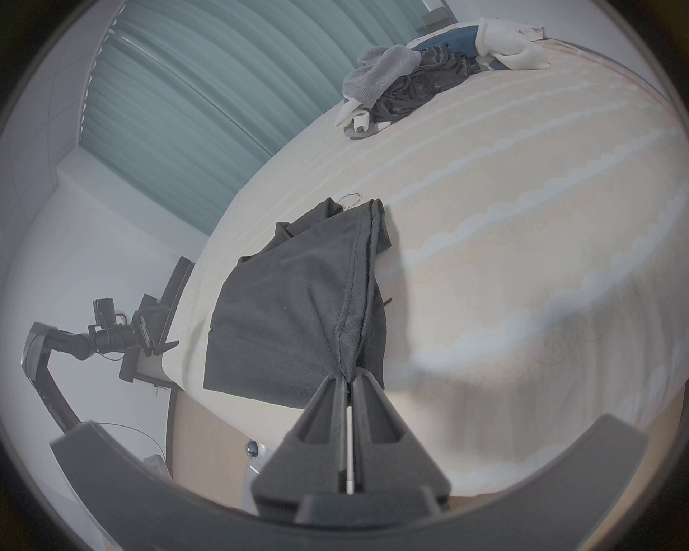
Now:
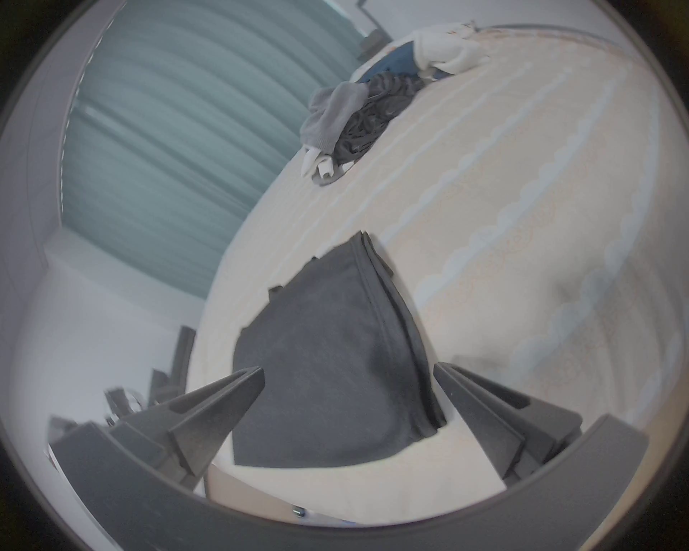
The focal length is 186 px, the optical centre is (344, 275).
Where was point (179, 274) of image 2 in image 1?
[189, 207]
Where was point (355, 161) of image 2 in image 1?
[392, 123]
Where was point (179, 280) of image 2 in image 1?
[187, 213]
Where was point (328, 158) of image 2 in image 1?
[366, 113]
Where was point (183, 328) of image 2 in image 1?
[182, 259]
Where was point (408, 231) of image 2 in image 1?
[429, 191]
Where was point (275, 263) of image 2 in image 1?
[288, 204]
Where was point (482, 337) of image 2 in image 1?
[479, 298]
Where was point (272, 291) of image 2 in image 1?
[280, 225]
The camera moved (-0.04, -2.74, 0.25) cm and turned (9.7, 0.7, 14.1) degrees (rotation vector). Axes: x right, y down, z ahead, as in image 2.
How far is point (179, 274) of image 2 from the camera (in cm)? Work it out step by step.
Match in image 1: (189, 207)
Lens distortion: too large to triangulate
Depth by eye ≈ 189.5 cm
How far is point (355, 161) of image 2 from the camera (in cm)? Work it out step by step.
Match in image 1: (392, 123)
Lens distortion: too large to triangulate
Depth by eye ≈ 31.9 cm
